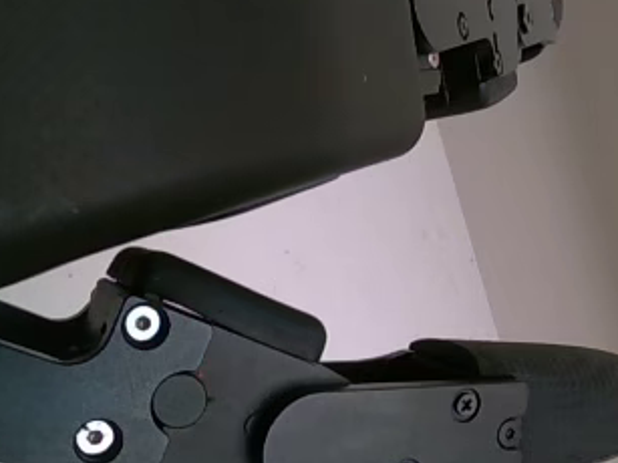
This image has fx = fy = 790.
What's the z-distance of pixel (224, 393) from the camera? No need to be exact. 3 inches
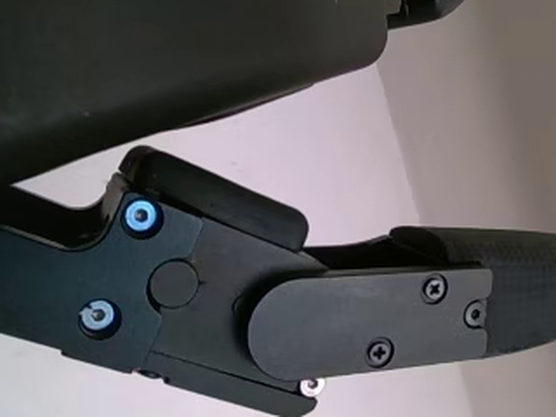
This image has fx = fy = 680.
What's the z-distance of pixel (447, 94) from the camera? No need to be exact. 18 inches
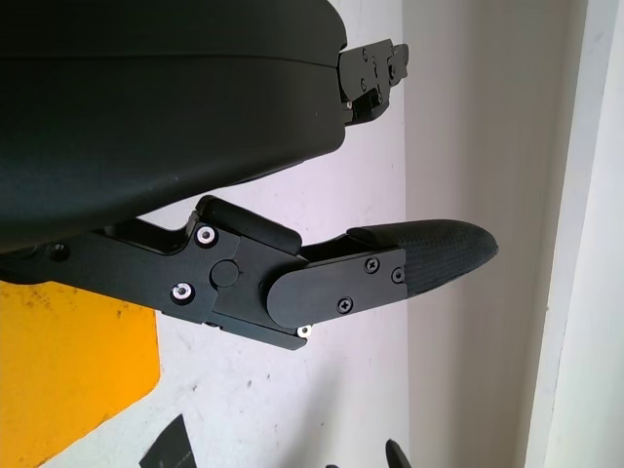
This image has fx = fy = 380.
What's the z-distance of pixel (413, 160) from the camera? No need to be exact. 19 inches
